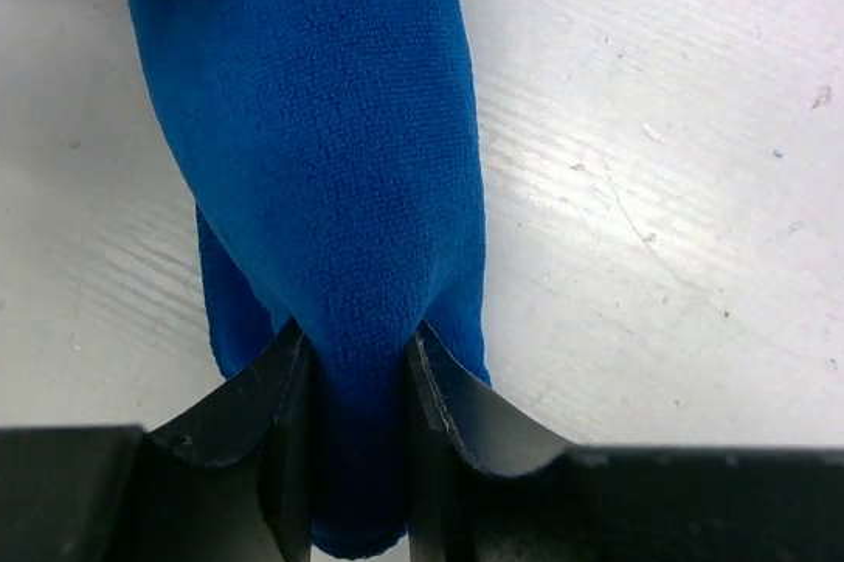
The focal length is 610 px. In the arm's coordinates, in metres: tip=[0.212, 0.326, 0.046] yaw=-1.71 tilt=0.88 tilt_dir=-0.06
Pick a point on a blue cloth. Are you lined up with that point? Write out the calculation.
Blue cloth: at (307, 65)
Spot straight below the gripper: (360, 328)
Gap right in the picture: about -0.007 m
Gap up in the picture: about 0.056 m
Picture right, in the arm's axes = (cos(yaw), sin(yaw)) = (cos(-1.71), sin(-1.71)) = (-0.139, -0.990)
Picture up, in the arm's axes = (-sin(yaw), cos(yaw)) = (0.990, -0.139)
Move = gap right * picture right + gap up * picture up = -0.007 * (-0.139, -0.990) + 0.056 * (0.990, -0.139) = (0.056, -0.001) m
Target = tip + move = (0.212, 0.326) + (0.056, -0.001) = (0.268, 0.325) m
Length of the move = sqrt(0.056^2 + (-0.001)^2) = 0.056 m
Lined up (within 0.02 m)? 0.056 >= 0.02, so no
